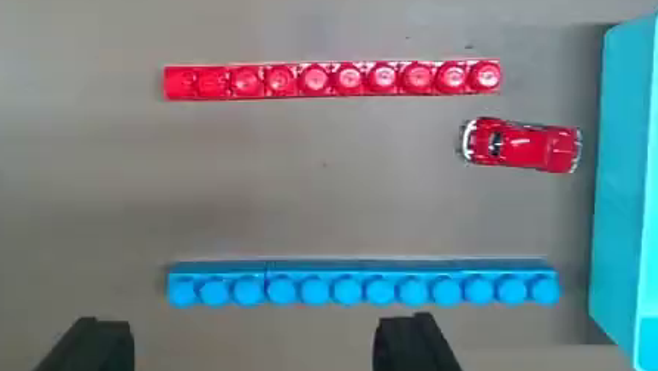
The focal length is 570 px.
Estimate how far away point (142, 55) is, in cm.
56.4
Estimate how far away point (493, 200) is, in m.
0.58
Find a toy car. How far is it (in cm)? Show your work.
Location: (521, 145)
Endpoints: (460, 137), (580, 152)
Span in pixels = √((580 − 460)² + (152 − 137)²) = 121 px
Real span ≈ 11.2 cm
Depth = focal length × real span / span in pixels = 570 × 11.2 / 121 = 52.8 cm
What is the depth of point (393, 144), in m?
0.57
